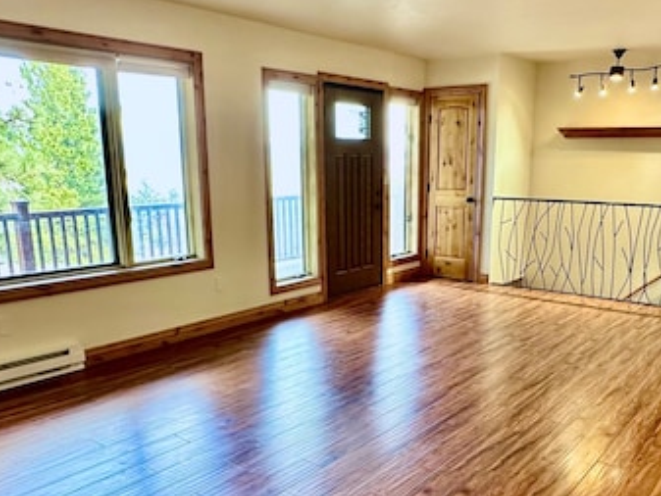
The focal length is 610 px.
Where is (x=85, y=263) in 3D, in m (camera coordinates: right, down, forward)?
(-1.71, 0.13, 4.48)

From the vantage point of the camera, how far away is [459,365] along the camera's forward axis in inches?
162

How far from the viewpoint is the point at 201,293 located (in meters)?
5.03

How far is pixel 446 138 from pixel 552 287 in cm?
242

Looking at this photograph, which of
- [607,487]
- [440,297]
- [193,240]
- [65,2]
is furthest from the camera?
[440,297]

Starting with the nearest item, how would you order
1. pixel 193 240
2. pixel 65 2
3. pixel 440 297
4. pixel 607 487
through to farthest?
pixel 607 487 < pixel 65 2 < pixel 193 240 < pixel 440 297

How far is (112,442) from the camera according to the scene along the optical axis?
10.3 feet

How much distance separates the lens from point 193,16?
4.84m

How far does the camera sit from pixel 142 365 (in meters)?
4.32

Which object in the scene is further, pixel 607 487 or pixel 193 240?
pixel 193 240

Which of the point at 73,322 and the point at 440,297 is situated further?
the point at 440,297

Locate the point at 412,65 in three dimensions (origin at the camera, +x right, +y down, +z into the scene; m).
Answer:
(0.95, -2.01, 7.05)

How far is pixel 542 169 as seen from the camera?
7.54 metres

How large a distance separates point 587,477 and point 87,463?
233 cm

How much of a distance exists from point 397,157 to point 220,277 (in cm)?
298

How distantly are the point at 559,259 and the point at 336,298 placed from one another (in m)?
3.21

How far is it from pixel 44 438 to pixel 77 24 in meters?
2.59

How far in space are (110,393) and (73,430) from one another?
530 mm

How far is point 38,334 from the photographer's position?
407 cm

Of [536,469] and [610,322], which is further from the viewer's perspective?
[610,322]

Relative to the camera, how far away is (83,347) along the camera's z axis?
428 centimetres

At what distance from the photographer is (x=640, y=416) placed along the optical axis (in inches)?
126

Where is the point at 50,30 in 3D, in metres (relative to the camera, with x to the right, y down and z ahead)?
(-1.70, -1.31, 4.06)
